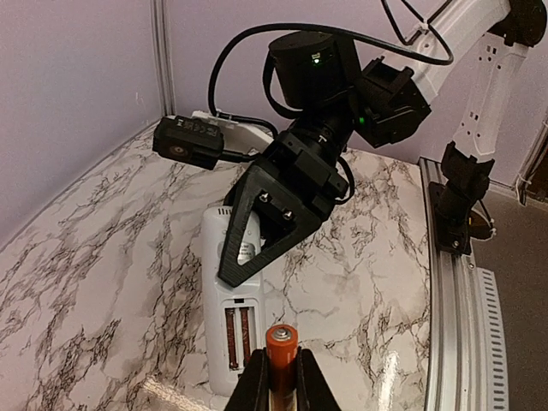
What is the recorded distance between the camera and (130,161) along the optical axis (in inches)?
23.15

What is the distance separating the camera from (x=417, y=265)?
16.01 inches

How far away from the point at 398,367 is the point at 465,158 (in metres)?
0.32

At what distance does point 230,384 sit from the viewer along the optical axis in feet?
0.56

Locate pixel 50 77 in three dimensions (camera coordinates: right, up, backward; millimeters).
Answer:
(-462, 270, -413)

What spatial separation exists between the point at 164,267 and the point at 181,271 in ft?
0.08

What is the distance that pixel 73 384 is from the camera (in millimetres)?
238

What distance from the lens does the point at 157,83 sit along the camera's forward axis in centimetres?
73.8

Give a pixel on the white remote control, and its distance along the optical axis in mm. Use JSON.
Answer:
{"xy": [215, 287], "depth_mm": 189}

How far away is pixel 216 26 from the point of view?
24.48 inches

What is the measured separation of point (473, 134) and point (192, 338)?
0.47m

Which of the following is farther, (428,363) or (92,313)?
(92,313)

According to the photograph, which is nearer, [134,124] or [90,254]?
[90,254]

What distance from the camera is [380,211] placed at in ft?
1.63

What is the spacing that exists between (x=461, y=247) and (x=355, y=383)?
299 mm

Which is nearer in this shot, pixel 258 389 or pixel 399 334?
pixel 258 389

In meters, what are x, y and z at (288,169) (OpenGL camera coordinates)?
(0.006, 0.029, -0.197)

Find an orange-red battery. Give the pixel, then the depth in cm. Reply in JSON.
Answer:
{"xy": [282, 347], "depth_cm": 8.1}

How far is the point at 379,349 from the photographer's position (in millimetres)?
306
